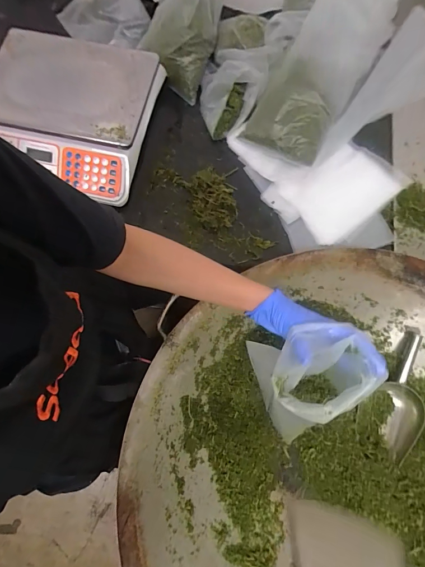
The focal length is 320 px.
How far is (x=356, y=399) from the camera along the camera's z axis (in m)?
0.398

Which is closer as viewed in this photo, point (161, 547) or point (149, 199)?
point (161, 547)

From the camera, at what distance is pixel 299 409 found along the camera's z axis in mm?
386

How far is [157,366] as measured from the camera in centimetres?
54.1

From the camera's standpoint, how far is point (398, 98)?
595mm

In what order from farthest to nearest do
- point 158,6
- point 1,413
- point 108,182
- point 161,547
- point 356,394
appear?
point 158,6 → point 108,182 → point 161,547 → point 356,394 → point 1,413

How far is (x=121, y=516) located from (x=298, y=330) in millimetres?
383

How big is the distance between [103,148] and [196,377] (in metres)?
0.473

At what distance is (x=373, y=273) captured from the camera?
65.4cm

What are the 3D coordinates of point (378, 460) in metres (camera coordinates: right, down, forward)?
(0.350, 0.373, 0.658)

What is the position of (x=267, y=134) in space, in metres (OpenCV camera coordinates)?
(0.118, -0.316, 0.721)

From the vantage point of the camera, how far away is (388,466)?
0.657 m

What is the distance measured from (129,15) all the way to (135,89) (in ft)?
1.072

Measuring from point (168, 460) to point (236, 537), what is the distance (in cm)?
20.8

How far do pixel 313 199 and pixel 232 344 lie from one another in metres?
0.345

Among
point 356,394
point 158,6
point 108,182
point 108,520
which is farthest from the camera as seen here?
point 108,520

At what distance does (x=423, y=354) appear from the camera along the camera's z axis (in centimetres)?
69.2

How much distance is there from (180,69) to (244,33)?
0.160 m

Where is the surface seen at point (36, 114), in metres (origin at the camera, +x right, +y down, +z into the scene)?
(-0.328, -0.313, 0.626)

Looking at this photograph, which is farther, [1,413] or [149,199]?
[149,199]

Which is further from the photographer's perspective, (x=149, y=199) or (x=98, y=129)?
(x=149, y=199)

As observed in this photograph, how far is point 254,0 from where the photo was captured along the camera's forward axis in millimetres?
789

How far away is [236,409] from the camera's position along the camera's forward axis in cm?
63.7
